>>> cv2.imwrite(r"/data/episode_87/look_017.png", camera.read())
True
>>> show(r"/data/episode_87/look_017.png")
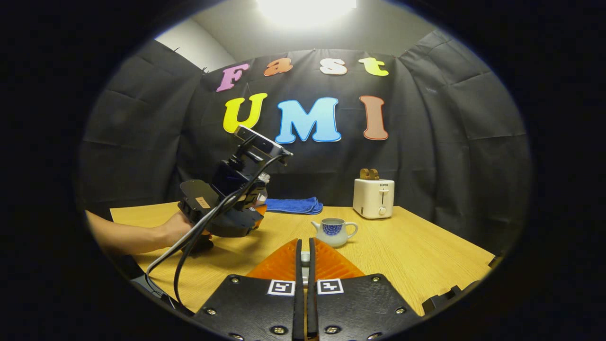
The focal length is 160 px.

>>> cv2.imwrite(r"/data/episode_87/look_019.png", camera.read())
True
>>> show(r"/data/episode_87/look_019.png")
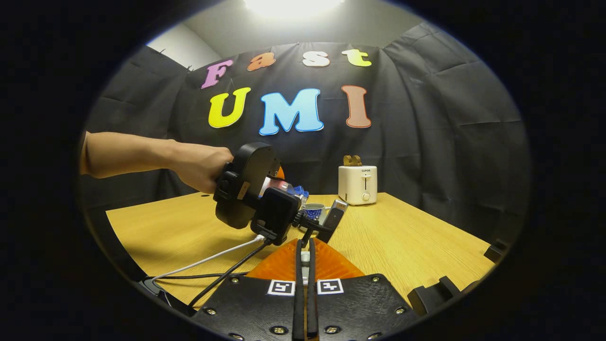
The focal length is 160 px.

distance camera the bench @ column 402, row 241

About 23.0 cm.

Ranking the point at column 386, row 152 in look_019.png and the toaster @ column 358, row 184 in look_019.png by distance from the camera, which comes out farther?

I'd go with the point at column 386, row 152 in look_019.png.

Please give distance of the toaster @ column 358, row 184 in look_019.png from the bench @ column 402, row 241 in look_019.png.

Just about 31.7 cm.

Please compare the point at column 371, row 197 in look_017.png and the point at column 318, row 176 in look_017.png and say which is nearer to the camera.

The point at column 371, row 197 in look_017.png is nearer the lens.

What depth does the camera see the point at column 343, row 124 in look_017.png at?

74.4 cm, roughly.

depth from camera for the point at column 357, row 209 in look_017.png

Close to 59.6 cm.

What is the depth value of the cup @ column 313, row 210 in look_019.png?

I'd say 33.5 cm.

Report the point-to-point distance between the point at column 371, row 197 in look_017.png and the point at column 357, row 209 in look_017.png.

They're about 11.8 cm apart.

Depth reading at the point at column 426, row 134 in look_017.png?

The point at column 426, row 134 in look_017.png sits about 63.7 cm away.

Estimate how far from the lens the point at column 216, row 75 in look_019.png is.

The depth is 80.4 cm.

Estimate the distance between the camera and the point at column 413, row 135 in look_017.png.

66.5 cm from the camera.

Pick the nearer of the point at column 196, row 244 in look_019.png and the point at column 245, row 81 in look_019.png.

That would be the point at column 196, row 244 in look_019.png.

